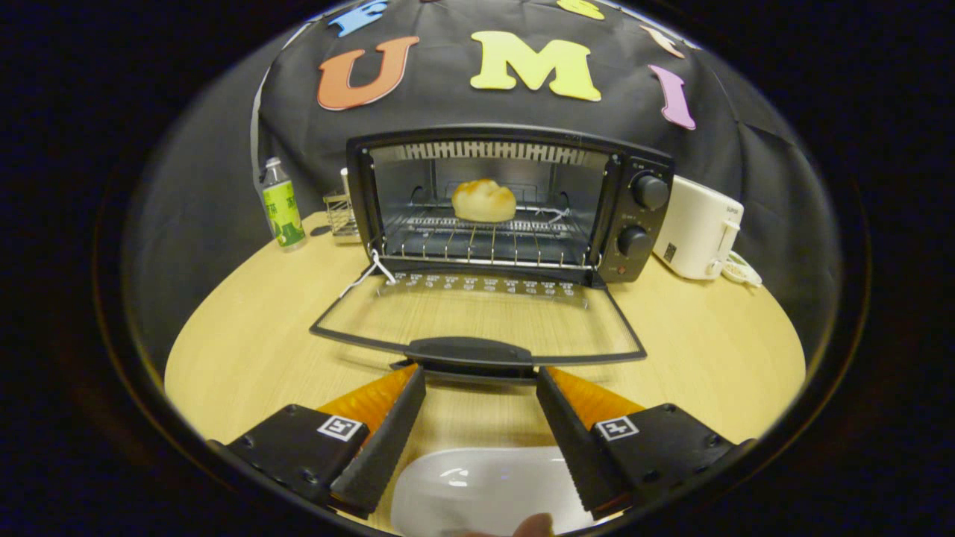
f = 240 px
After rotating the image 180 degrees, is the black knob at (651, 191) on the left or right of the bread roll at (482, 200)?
left
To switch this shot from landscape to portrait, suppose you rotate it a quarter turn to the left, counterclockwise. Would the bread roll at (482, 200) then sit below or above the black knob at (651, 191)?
below
